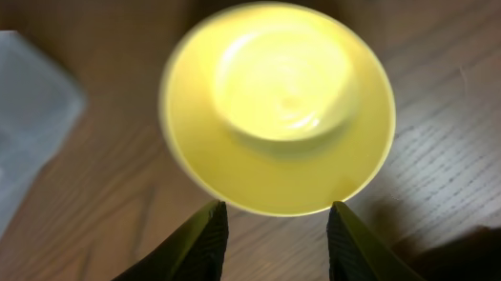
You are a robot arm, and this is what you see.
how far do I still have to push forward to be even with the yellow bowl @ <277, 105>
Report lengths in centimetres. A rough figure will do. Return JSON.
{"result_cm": 11}
